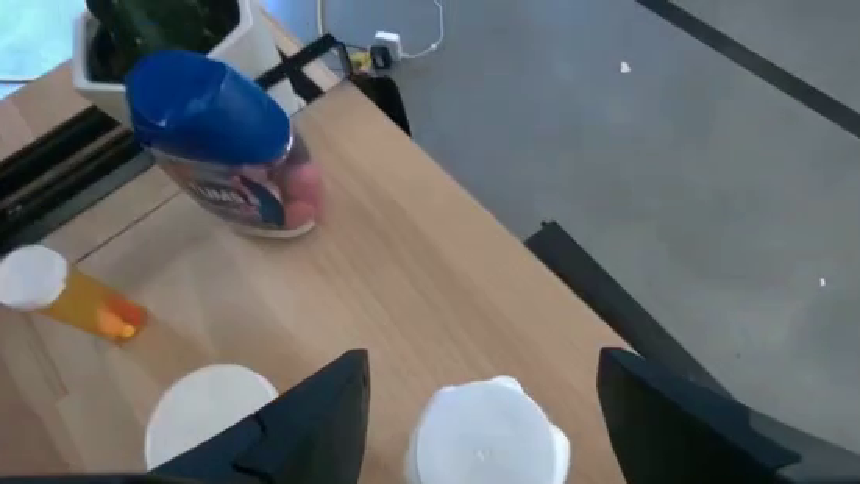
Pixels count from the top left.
Prompt: Does a push to the right in the image carry the white cap at column 30, row 274 away from or toward the blue-capped bottle at column 213, row 127?
Response: toward

Prompt: Measured horizontally, which is nearer the left border of the photo: the blue-capped bottle at column 213, row 127 or the white cap at column 30, row 274?
Response: the white cap

